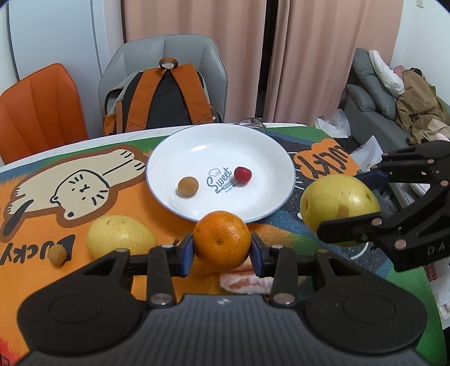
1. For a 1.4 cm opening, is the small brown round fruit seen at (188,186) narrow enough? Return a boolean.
false
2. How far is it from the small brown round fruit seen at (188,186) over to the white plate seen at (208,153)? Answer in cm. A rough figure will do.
Going straight from the small brown round fruit seen at (188,186) to the white plate seen at (208,153) covers 9 cm.
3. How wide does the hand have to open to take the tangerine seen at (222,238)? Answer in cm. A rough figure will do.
From the image, the width of the tangerine seen at (222,238) is estimated at 4 cm.
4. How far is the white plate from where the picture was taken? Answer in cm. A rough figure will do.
Looking through the camera, the white plate is about 35 cm away.
